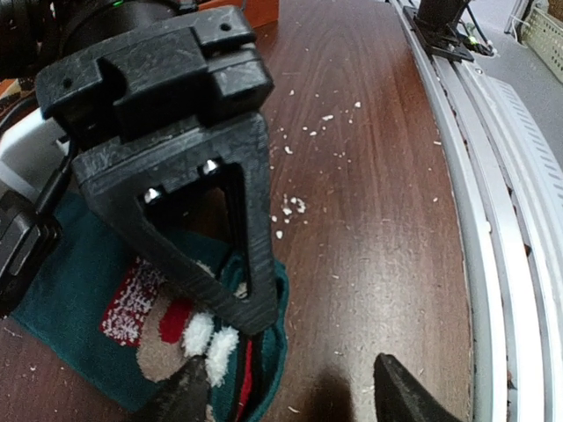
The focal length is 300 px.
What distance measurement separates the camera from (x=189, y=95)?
2.93 inches

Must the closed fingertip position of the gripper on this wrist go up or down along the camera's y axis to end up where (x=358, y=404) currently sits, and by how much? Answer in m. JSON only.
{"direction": "down", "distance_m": 0.026}

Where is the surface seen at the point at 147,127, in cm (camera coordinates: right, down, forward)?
(-4.1, -2.7, 7.7)

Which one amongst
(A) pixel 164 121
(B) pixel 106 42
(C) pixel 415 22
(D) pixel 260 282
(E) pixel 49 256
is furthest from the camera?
(C) pixel 415 22

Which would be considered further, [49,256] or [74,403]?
[49,256]

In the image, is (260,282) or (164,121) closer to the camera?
(164,121)

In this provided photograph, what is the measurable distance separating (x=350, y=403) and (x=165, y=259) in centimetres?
9.4

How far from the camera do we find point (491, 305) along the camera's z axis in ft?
0.428

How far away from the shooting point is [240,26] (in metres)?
0.071

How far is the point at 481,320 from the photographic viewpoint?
127 millimetres

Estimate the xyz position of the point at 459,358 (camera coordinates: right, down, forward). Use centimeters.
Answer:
(8.2, 6.7, 11.6)

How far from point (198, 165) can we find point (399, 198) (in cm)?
12.3

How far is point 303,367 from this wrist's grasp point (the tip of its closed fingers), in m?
0.025

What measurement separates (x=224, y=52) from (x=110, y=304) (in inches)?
4.68

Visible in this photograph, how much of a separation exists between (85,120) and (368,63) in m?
0.268

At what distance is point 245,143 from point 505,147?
0.230m

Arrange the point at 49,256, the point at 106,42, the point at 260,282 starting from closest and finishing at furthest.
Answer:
the point at 106,42
the point at 260,282
the point at 49,256

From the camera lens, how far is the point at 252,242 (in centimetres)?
10.1

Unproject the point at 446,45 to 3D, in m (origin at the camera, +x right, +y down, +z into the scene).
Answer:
(0.200, -0.222, 0.297)

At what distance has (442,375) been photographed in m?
0.112

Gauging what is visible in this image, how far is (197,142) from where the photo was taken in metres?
0.086

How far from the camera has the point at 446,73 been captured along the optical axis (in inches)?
10.51

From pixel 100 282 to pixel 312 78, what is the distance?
221 millimetres

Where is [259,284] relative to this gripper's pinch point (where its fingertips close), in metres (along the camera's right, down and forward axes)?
(-0.012, -0.029, 0.010)

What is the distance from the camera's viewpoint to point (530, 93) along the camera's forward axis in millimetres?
272

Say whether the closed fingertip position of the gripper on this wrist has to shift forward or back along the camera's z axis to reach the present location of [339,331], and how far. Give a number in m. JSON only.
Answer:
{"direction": "forward", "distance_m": 0.031}
